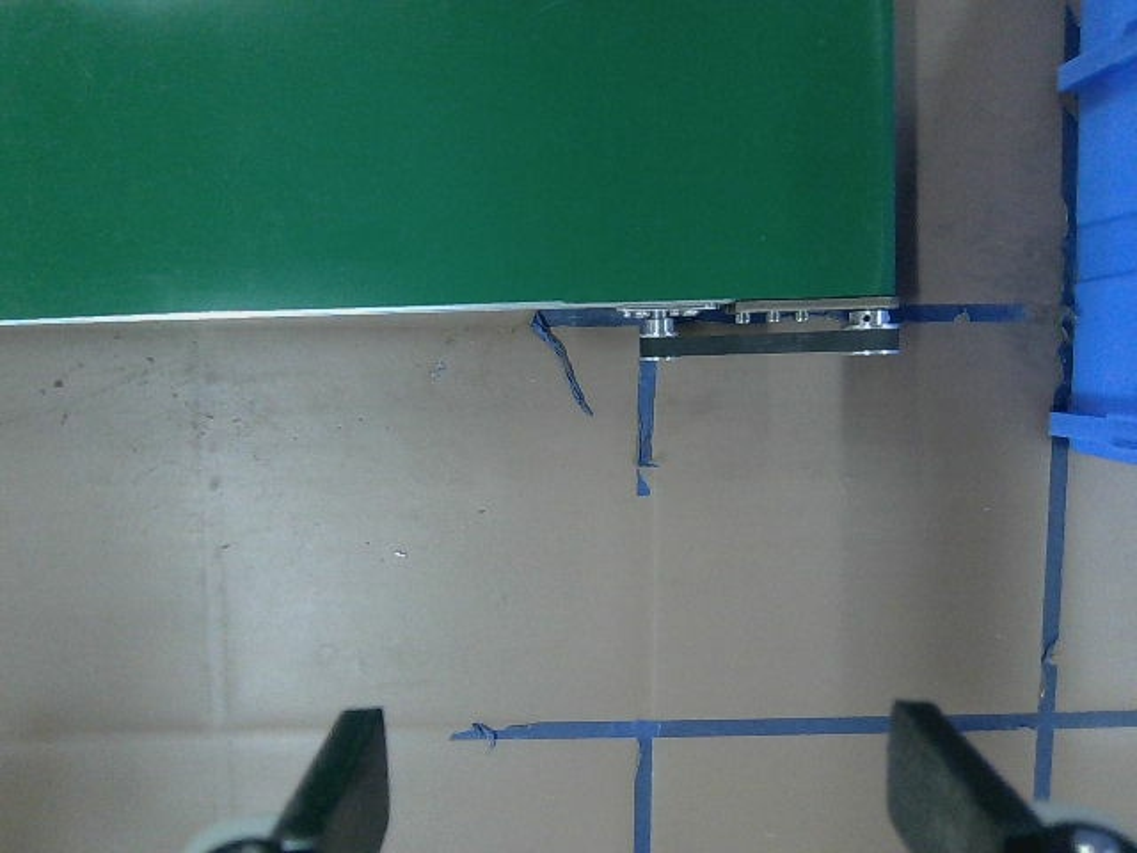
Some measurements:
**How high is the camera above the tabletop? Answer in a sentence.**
The lens's height over the tabletop is 463 millimetres.

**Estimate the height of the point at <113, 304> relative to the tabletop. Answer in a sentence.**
Relative to the tabletop, the height of the point at <113, 304> is 69 millimetres.

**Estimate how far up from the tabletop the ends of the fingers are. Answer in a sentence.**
The fingertips are 309 millimetres off the tabletop.

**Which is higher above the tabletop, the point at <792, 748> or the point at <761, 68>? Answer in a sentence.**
Of the point at <792, 748> and the point at <761, 68>, the point at <761, 68> is higher.

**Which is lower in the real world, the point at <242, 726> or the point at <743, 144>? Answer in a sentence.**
The one that's lower is the point at <242, 726>.

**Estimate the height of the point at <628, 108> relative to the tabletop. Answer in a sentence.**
Measured up from the tabletop, the point at <628, 108> is at 66 millimetres.

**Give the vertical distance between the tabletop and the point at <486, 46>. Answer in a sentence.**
Measured up from the tabletop, the point at <486, 46> is at 66 millimetres.

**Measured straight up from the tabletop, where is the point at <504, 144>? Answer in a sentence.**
Relative to the tabletop, the height of the point at <504, 144> is 67 millimetres.

